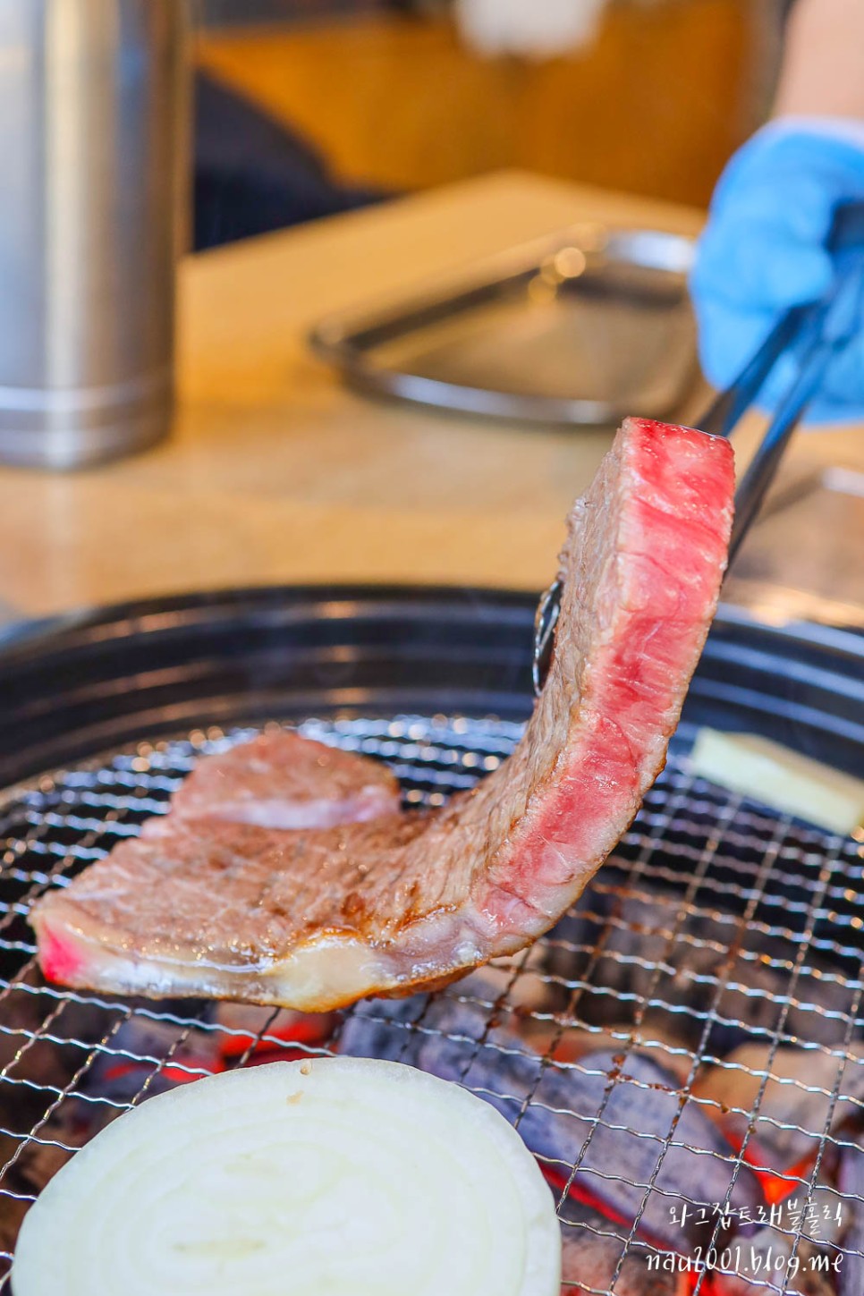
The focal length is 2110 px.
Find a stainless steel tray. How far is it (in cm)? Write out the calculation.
Pixel: (535, 334)
Opposite edges: (323, 357), (690, 312)
Size in pixels = √((690 − 323)² + (357 − 312)²) = 370 px
Actual size ≈ 17.0 cm
Depth = focal length × actual size ÷ size in pixels = 2110 × 17.0 ÷ 370 = 96.9 cm
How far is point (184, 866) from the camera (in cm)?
54.7
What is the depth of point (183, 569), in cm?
73.3
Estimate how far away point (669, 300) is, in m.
1.04
